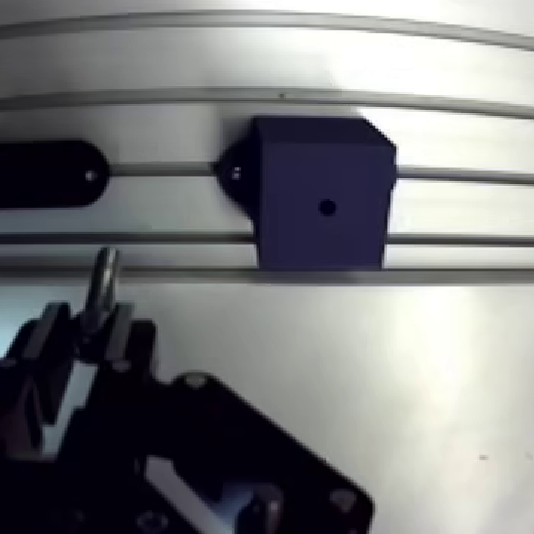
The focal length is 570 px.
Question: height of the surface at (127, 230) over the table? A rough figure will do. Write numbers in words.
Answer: zero centimetres

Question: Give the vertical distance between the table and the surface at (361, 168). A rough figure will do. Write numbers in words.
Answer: seven centimetres

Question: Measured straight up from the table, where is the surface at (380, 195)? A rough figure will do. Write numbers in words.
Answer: seven centimetres

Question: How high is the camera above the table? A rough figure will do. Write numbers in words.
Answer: thirty-seven centimetres

